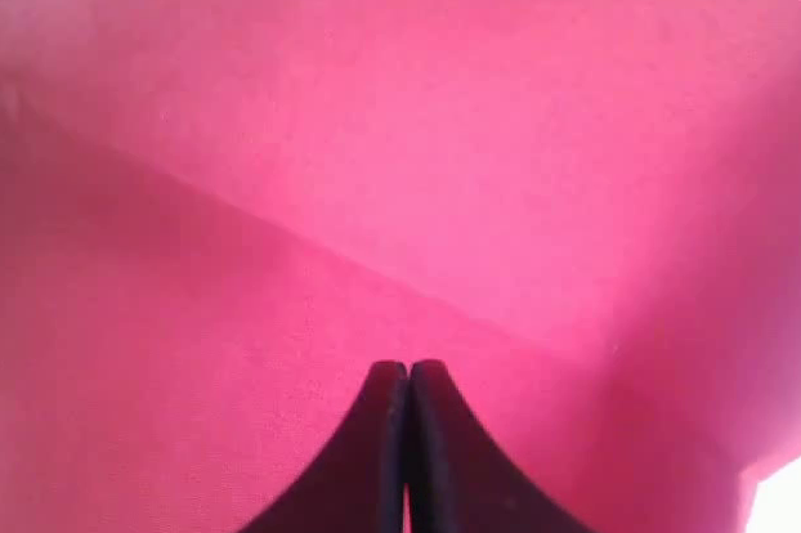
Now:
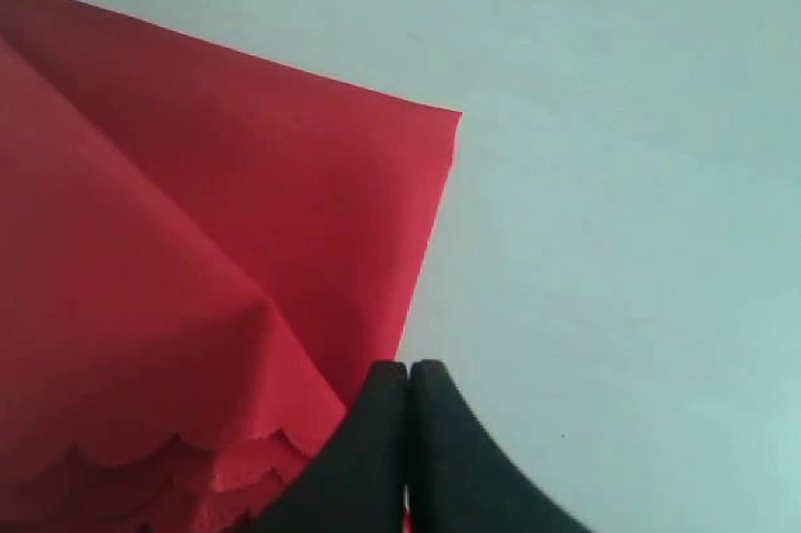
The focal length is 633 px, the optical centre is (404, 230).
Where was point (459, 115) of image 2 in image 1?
out of view
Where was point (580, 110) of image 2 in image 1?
out of view
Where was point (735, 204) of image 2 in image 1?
out of view
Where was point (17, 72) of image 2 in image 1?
out of view
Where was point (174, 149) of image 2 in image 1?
out of view
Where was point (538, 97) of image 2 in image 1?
out of view
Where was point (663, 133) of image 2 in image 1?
out of view
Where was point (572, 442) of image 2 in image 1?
out of view
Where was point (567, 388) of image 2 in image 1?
out of view
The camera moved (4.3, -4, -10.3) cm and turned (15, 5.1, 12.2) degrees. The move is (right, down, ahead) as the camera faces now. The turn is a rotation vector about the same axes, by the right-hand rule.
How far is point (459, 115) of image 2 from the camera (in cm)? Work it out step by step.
Same point in image 1: out of view, so can't triangulate
Depth: about 28.3 cm
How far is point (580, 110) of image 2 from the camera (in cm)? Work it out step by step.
Same point in image 1: out of view, so can't triangulate
Depth: about 29.0 cm
